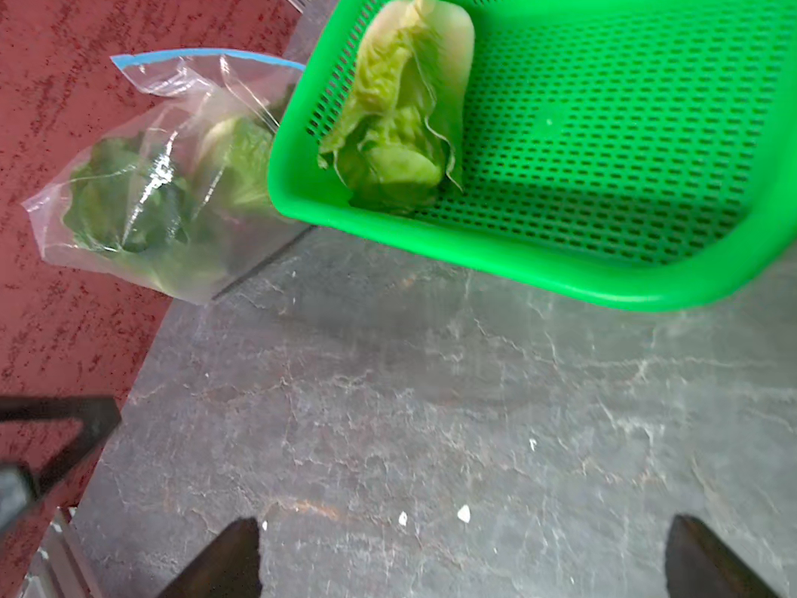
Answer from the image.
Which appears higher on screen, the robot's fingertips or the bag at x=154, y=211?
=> The bag at x=154, y=211 is higher in the camera image.
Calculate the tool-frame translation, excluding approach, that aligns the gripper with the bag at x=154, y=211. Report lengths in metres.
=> It's 0.245 m to the left and 0.060 m down.
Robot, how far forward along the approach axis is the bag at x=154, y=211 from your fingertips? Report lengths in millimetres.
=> Looks like 320 mm.
